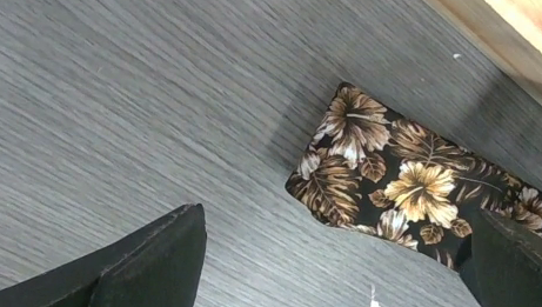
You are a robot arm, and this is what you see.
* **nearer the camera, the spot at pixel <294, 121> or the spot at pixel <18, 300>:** The spot at pixel <18, 300>.
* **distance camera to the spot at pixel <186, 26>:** 199 millimetres.
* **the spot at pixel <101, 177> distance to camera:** 210 millimetres.
